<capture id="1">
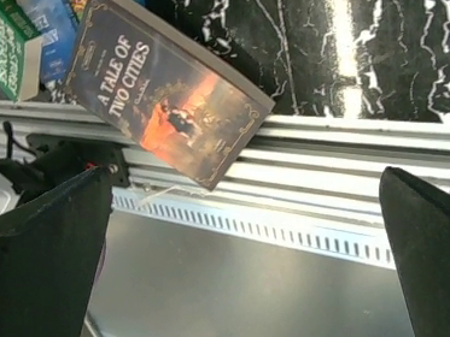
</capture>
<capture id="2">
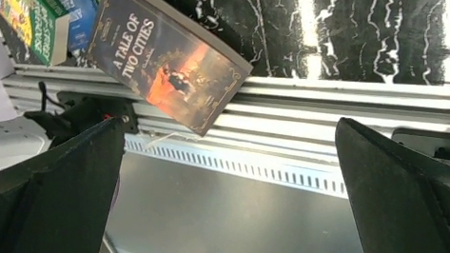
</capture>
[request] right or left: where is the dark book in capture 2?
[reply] Left.
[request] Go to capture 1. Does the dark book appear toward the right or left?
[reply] Left.
